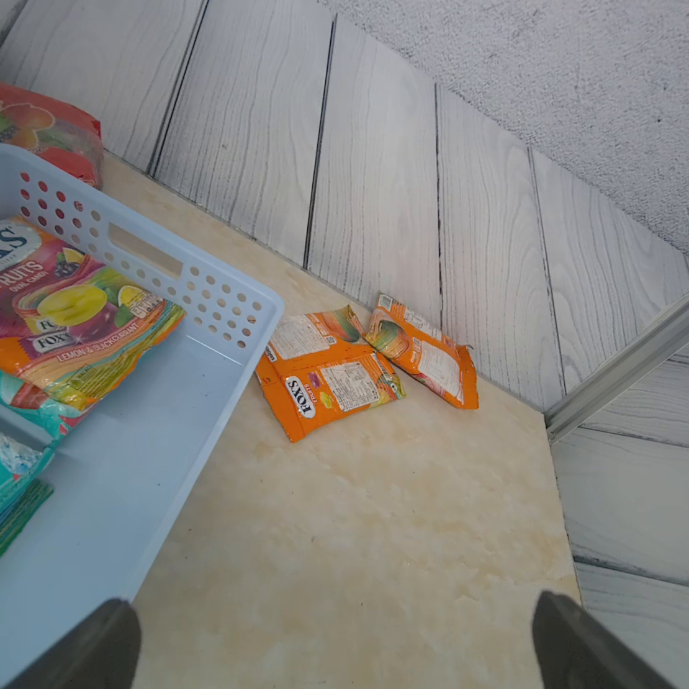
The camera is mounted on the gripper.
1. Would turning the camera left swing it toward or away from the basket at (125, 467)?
toward
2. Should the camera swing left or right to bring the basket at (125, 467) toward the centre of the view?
left
